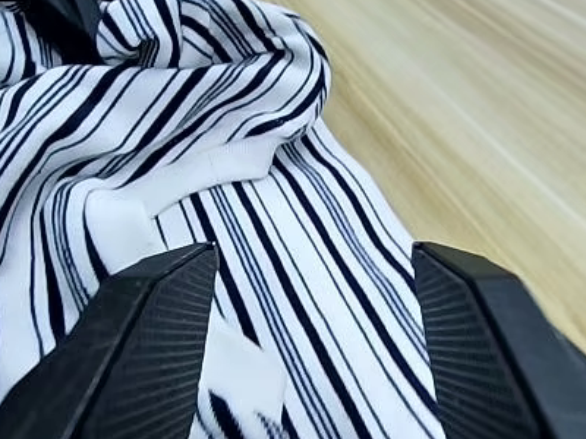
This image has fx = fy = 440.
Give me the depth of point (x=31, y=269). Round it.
That's 0.13m.

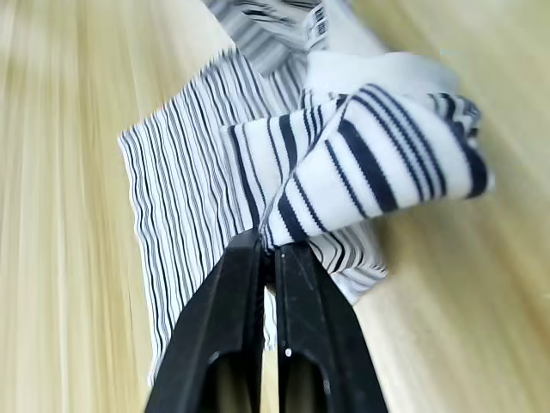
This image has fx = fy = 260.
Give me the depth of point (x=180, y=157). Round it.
That's 0.30m.

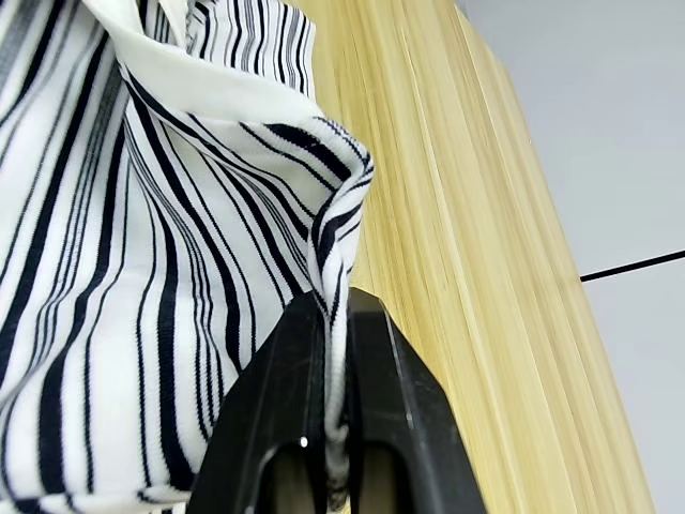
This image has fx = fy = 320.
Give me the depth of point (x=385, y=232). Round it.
That's 0.26m.

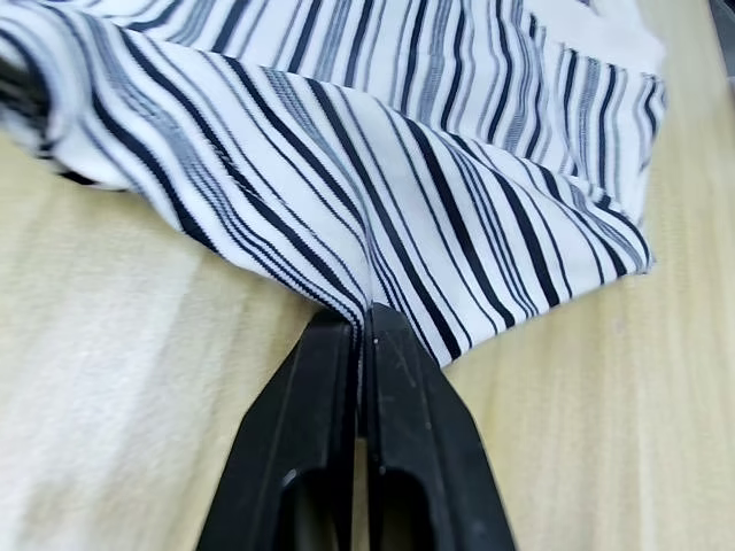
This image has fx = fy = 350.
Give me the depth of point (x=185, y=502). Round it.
That's 0.08m.

